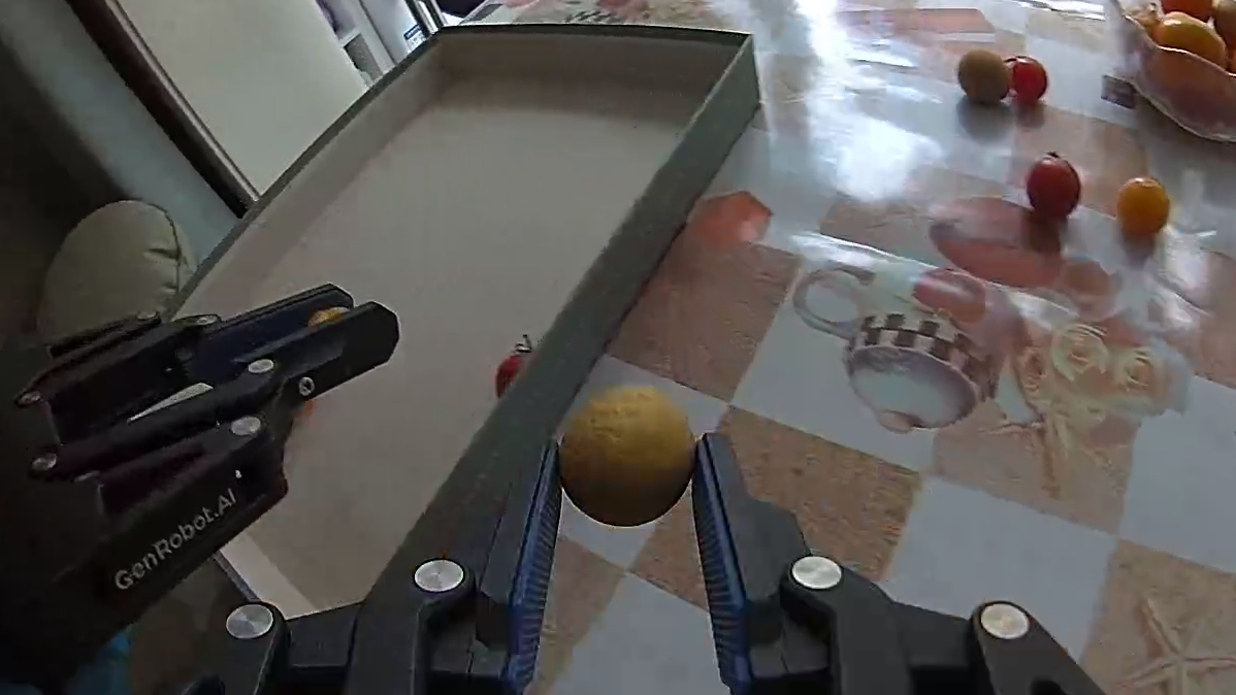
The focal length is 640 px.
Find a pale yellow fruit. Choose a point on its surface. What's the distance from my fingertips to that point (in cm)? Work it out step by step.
Where the fingertips would meet: at (627, 471), depth ~ 12.9 cm
Pale yellow fruit: at (627, 453), depth ~ 10.5 cm
Forward = object depth - fingertip depth = 10.5 - 12.9 = -2.4 cm
Right of the fingertips ~ 0.0 cm
Down from the fingertips ~ -1.0 cm
Straight-line distance = sqrt(forward**2 + right**2 + down**2) = sqrt((-2.4)**2 + 0.0**2 + (-1.0)**2) = 2.6 cm
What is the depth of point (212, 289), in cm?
28.1
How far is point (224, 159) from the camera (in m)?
0.792
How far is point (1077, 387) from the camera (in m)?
0.164
